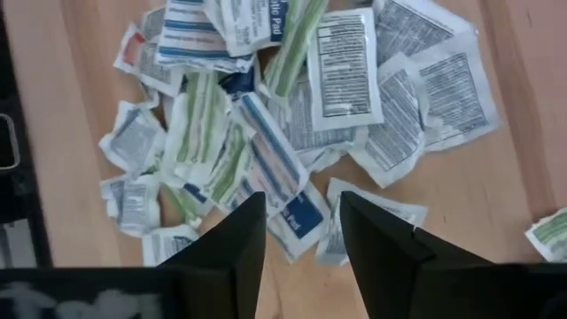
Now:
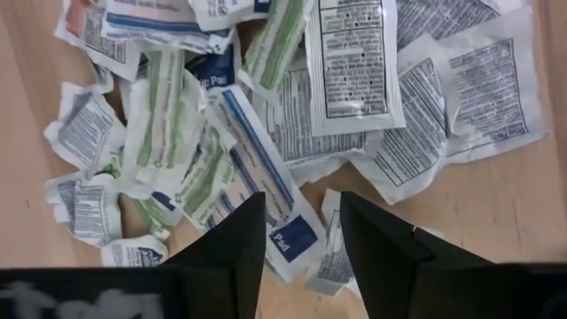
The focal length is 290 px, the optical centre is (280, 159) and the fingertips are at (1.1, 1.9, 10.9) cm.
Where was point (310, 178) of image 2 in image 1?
[316, 167]
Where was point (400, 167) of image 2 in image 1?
[387, 155]
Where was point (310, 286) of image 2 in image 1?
[320, 261]
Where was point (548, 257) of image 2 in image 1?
[516, 227]
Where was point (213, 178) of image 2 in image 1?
[236, 167]
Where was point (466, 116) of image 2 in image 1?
[437, 113]
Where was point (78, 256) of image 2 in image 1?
[121, 247]
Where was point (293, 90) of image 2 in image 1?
[300, 97]
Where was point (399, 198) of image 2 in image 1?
[389, 181]
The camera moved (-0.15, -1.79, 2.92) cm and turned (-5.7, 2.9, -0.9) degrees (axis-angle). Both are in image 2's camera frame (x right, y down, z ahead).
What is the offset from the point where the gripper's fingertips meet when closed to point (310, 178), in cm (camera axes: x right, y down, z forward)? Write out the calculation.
Same point in image 1: (316, 167)
Lens distortion: small
Corrected for the turn = (316, 167) rotated by (5.7, -2.9, 0.9) degrees = (301, 139)
Disparity in y = 139 - 178 = -39 px
Pixels from centre = 139 - 159 = -20 px
Depth = (focal length × move down - pixels from centre × move ahead) / disparity = (290 × (-1.79) - (-20) × 2.92) / (-39) = (-519.1 - (-58.4)) / (-39) = -460.7 / (-39) = 11.8 cm
Right of the camera = (x - centre x) × depth / focal length = (310 - 280) × 11.8 / 290 = 1.2 cm
Down from the camera = (y - centre y) × depth / focal length = (178 - 159) × 11.8 / 290 = 0.8 cm
Offset = (right, down, depth) - fingertips = (1.2, 0.8, 11.8) - (1.1, 1.9, 10.9) = (0.1, -1.1, 0.9) cm
Between the fingers? maybe
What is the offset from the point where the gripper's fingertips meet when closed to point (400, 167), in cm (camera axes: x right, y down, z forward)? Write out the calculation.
Same point in image 1: (387, 155)
Lens distortion: small
Corrected for the turn = (387, 155) rotated by (5.7, -2.9, 0.9) degrees = (371, 128)
Disparity in y = 128 - 167 = -39 px
Pixels from centre = 128 - 159 = -31 px
Depth = (focal length × move down - pixels from centre × move ahead) / disparity = (290 × (-1.79) - (-31) × 2.92) / (-39) = (-519.1 - (-90.52)) / (-39) = -428.58 / (-39) = 11.0 cm
Right of the camera = (x - centre x) × depth / focal length = (400 - 280) × 11.0 / 290 = 4.6 cm
Down from the camera = (y - centre y) × depth / focal length = (167 - 159) × 11.0 / 290 = 0.3 cm
Offset = (right, down, depth) - fingertips = (4.6, 0.3, 11.0) - (1.1, 1.9, 10.9) = (3.5, -1.6, 0.1) cm
Between the fingers? maybe
